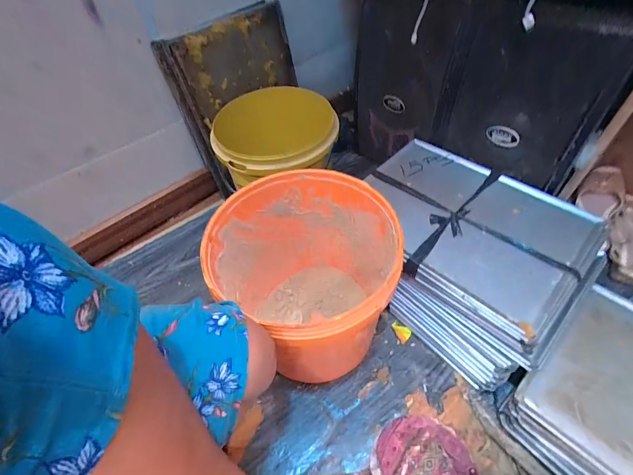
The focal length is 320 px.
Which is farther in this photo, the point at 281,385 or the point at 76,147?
the point at 76,147

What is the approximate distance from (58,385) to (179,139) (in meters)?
0.885

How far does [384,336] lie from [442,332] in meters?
0.123

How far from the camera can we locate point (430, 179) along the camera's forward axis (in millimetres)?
762

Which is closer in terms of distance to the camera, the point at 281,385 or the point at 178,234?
the point at 281,385

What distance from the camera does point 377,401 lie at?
630mm

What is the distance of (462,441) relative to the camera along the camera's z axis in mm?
561

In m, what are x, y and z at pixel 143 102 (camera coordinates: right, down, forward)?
(-0.439, -0.343, 0.824)

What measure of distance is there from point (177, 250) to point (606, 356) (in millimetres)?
992

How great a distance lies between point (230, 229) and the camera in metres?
0.567

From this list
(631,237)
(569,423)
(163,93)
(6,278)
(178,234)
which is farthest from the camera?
(178,234)

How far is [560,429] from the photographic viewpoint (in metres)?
0.516

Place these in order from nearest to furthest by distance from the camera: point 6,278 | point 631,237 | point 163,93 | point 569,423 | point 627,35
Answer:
point 6,278 < point 627,35 < point 569,423 < point 631,237 < point 163,93

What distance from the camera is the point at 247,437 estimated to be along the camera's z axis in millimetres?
618

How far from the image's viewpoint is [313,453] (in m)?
0.588

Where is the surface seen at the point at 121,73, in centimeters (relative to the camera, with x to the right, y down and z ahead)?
(-46.5, -39.0, 77.1)

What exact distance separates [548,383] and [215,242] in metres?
0.620

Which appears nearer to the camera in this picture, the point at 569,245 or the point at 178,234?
the point at 569,245

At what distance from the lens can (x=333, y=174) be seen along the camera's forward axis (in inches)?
22.67

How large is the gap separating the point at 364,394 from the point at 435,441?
0.143m

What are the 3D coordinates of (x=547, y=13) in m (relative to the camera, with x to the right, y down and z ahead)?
(0.369, -0.358, 0.518)

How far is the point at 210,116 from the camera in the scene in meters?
0.936

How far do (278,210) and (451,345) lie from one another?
43.1cm
